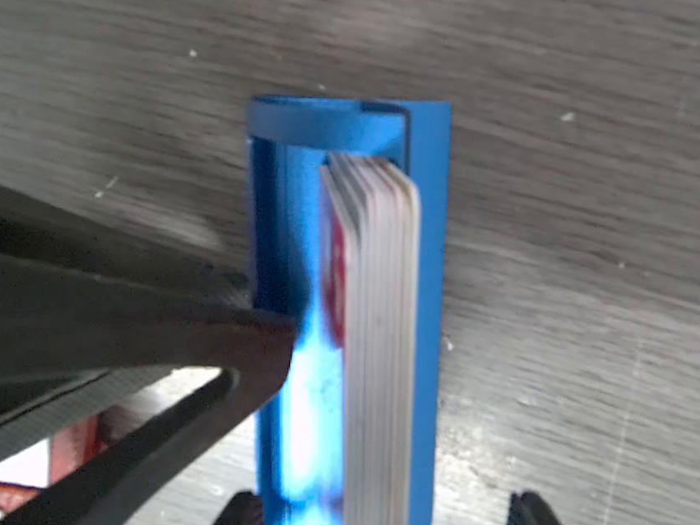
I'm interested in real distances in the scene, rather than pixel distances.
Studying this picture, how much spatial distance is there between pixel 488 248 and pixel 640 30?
0.180 ft

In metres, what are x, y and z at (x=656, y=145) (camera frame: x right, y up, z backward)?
(0.066, 0.023, -0.112)

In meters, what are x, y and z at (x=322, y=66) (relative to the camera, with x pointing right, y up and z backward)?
(-0.006, 0.044, -0.129)

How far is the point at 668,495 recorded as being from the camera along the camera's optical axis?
0.439ft

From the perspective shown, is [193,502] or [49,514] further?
[193,502]

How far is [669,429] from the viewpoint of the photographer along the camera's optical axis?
0.129 metres

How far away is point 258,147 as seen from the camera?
4.35 inches

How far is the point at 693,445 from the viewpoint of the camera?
0.422 ft

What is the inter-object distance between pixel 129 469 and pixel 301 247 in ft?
0.155

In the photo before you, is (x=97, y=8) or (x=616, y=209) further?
(x=97, y=8)

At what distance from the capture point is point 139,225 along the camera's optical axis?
155 mm

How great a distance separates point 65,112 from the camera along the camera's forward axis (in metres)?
0.152

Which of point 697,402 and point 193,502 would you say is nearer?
point 697,402

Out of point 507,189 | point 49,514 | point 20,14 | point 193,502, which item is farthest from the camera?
point 193,502

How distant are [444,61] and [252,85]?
0.155 ft

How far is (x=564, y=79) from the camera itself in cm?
11.4

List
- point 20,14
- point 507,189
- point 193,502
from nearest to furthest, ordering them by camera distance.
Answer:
point 507,189 < point 20,14 < point 193,502

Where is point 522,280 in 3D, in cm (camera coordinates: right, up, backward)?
(4.1, -0.4, -12.9)

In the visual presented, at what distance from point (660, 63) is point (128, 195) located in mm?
133

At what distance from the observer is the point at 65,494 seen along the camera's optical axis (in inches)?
4.11

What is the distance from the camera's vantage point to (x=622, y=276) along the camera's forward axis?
0.122 meters

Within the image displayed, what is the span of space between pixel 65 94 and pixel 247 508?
11.3cm

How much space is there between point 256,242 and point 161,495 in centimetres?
9.7
